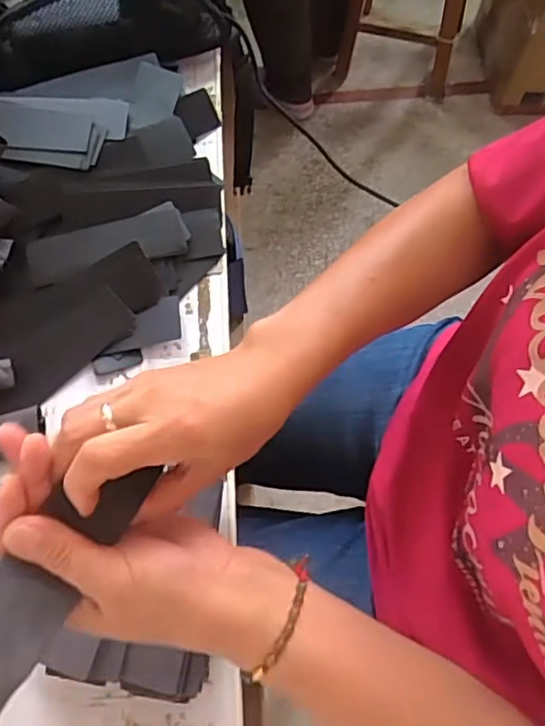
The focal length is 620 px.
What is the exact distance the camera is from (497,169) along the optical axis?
398 millimetres

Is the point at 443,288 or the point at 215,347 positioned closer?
the point at 443,288

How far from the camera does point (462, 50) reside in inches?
62.88

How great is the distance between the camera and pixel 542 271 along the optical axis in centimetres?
35.6

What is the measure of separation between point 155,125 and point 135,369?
0.816 ft

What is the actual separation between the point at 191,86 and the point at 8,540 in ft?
1.716

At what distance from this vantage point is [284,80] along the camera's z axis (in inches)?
65.70

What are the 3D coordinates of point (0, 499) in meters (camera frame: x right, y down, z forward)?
(-0.136, 0.067, 0.316)

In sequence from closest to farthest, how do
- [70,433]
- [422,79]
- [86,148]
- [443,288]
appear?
[70,433] < [443,288] < [86,148] < [422,79]

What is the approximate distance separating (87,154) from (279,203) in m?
0.967

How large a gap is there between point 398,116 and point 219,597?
1501 mm

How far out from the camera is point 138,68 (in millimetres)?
618

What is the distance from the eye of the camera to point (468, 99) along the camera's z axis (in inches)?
60.95

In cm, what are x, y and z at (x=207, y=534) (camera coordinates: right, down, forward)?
(-3.8, 9.7, 36.9)

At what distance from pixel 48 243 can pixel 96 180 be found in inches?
3.07

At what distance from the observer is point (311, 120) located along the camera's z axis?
5.084 feet

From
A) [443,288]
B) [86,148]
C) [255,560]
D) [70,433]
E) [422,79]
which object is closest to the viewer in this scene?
[70,433]

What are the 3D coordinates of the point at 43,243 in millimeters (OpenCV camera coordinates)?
(-223, -117, 586)

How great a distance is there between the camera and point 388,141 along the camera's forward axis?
1556 mm

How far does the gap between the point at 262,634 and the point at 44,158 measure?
18.49 inches

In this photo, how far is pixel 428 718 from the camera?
0.346m

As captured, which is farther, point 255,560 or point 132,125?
point 132,125

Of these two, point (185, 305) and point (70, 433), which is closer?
point (70, 433)
